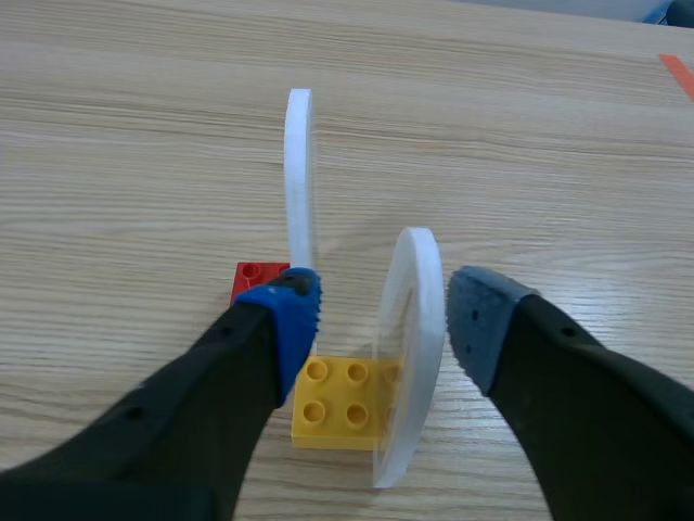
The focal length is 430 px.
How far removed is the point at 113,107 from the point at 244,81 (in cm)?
8.7

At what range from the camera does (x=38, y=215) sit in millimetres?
218

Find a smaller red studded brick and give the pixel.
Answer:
(255, 277)

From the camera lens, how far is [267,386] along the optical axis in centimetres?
11.3

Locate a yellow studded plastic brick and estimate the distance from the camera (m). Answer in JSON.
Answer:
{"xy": [337, 407], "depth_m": 0.152}

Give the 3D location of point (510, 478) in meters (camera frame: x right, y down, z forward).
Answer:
(0.064, 0.084, 0.170)

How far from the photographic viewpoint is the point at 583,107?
0.327 metres

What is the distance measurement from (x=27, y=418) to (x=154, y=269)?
0.078m

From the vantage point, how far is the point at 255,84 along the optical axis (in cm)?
30.0

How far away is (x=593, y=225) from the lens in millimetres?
256

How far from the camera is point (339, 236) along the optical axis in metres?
0.231

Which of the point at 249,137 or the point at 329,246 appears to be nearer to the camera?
the point at 329,246

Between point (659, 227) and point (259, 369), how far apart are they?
26.8 centimetres

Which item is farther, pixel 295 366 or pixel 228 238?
pixel 228 238

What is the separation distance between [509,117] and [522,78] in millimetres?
59

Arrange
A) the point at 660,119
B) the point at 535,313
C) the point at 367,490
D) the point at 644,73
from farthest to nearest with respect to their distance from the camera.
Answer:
the point at 644,73 > the point at 660,119 > the point at 367,490 > the point at 535,313

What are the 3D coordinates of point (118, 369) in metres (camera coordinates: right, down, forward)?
(-0.098, 0.042, 0.179)

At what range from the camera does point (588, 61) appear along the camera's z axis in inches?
14.56

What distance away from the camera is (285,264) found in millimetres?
188
